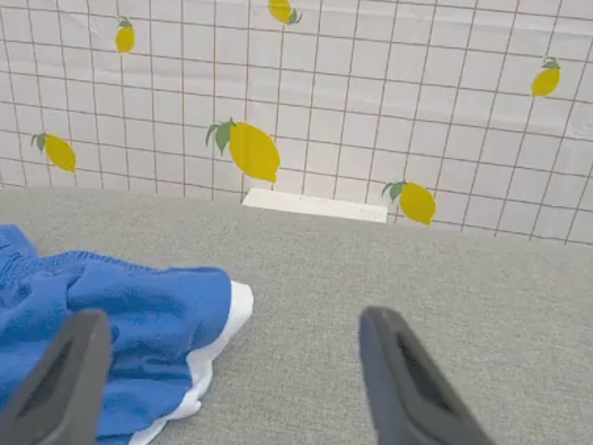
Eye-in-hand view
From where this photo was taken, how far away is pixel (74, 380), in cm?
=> 9.0
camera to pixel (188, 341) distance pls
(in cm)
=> 28.1
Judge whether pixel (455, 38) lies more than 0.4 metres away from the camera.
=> yes
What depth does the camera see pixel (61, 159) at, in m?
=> 1.069
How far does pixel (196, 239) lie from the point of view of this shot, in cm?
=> 43.8
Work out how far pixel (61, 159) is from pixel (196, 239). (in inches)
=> 28.5
